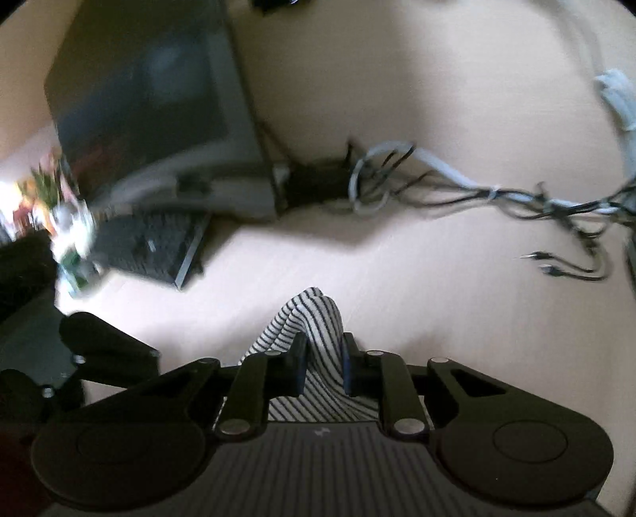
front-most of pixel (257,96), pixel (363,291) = pixel (363,291)
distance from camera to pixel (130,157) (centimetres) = 34.8
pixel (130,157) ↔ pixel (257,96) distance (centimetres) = 22.0
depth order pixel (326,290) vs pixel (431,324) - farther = pixel (326,290)
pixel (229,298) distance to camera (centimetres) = 32.2
